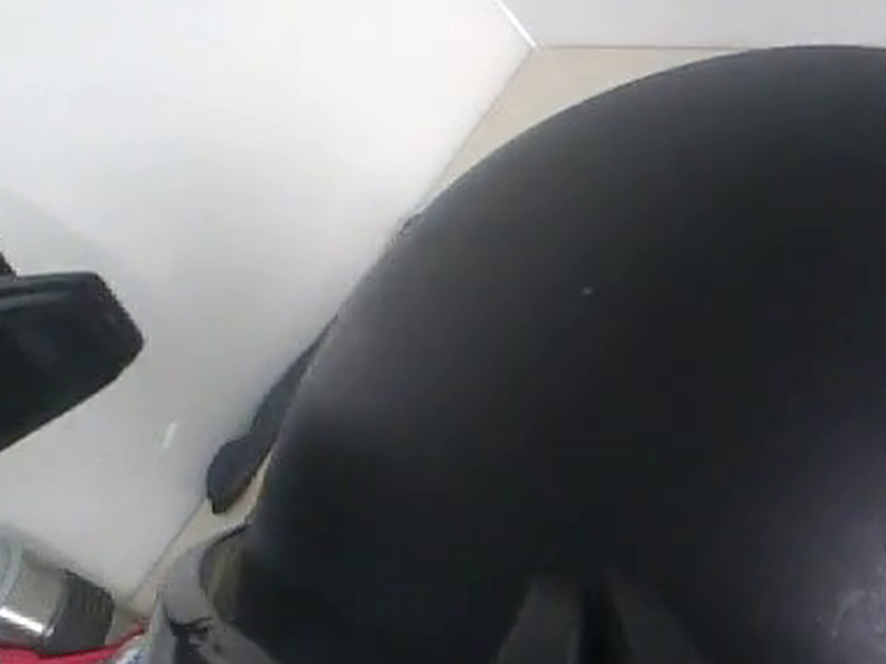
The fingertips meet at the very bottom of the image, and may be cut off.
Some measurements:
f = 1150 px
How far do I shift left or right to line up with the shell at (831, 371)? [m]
Roughly 0.032 m to the right.
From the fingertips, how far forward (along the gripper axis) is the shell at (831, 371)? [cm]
The shell at (831, 371) is 4.0 cm ahead.
